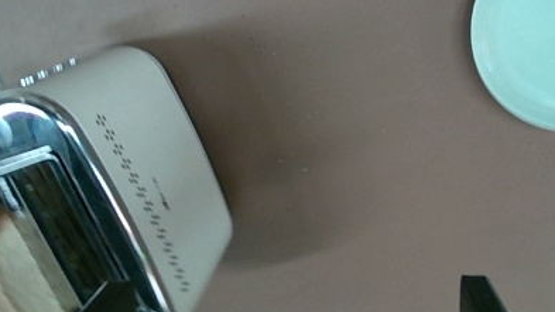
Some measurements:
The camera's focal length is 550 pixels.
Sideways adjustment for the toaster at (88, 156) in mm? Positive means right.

-172

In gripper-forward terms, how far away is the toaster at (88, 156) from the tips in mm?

235

